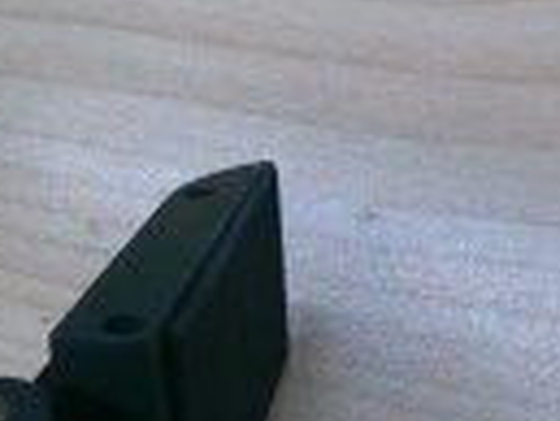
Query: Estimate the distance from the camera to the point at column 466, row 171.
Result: 116 mm
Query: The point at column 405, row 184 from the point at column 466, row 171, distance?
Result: 8 mm
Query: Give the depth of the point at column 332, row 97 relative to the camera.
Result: 125 mm
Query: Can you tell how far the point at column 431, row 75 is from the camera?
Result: 124 mm
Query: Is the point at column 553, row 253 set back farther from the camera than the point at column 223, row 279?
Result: Yes
